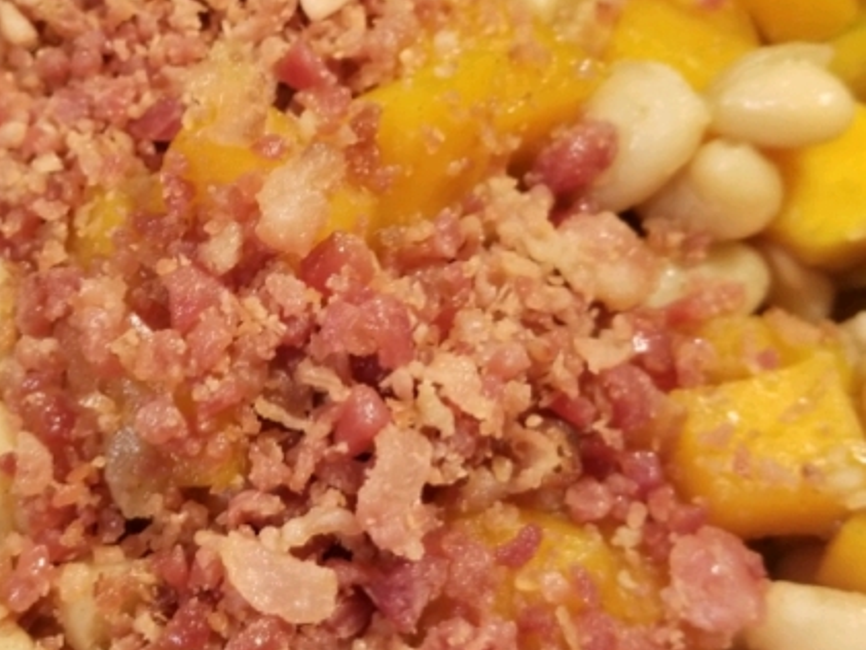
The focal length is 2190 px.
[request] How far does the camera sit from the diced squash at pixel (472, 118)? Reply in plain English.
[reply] The distance from the camera to the diced squash at pixel (472, 118) is 207 millimeters.
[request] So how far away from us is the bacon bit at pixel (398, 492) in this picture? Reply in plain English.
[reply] Along the camera's viewing axis, the bacon bit at pixel (398, 492) is 193 millimeters out.
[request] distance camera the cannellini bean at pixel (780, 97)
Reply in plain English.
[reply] The cannellini bean at pixel (780, 97) appears at a camera distance of 211 millimeters.
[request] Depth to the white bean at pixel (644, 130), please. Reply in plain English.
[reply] The estimated depth of the white bean at pixel (644, 130) from the camera is 213 millimeters.
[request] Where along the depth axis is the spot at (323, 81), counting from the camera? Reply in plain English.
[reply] The depth of the spot at (323, 81) is 208 millimeters.
